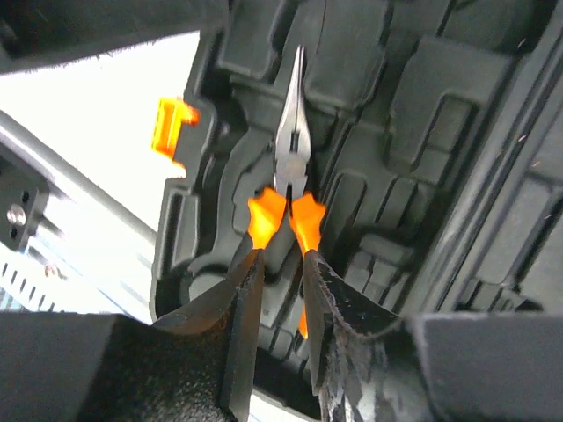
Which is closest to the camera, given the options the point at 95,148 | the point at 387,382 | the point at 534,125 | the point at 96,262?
the point at 387,382

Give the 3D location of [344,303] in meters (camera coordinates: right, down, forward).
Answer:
(0.015, 0.022, 0.086)

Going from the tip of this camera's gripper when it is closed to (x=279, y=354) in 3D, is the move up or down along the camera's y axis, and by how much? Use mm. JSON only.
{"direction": "down", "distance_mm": 69}

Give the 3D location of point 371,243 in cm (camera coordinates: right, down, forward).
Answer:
(4.6, 1.5, 18.1)

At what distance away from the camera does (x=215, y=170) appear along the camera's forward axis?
0.628ft

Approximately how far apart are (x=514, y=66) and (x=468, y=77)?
0.67 inches

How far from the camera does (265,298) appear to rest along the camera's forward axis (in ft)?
0.677

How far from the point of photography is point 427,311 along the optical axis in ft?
0.544

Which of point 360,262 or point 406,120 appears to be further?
point 360,262

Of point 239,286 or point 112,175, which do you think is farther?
point 112,175

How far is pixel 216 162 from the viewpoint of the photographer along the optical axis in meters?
0.190

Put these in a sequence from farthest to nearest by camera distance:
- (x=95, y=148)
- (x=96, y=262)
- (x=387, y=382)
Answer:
(x=96, y=262)
(x=95, y=148)
(x=387, y=382)

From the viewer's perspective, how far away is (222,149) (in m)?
0.188

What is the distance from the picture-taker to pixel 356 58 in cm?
15.7

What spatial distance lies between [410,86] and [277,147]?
0.068m

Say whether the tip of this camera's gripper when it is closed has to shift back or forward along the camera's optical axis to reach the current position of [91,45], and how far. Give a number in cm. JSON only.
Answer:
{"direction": "back", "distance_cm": 4.1}

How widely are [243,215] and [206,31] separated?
0.099m

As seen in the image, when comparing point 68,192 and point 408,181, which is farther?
point 68,192

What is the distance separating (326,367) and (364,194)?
0.132m

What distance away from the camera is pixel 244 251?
204 mm

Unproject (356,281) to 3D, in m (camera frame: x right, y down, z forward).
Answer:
(0.038, 0.035, 0.180)

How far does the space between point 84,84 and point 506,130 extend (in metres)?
0.253

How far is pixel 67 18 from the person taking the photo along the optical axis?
0.341ft

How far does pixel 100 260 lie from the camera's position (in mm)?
262

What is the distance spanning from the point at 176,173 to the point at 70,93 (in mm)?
98

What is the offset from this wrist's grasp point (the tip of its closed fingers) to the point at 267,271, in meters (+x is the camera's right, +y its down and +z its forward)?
(-0.009, 0.014, 0.052)

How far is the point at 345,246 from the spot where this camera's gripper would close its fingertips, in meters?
0.056
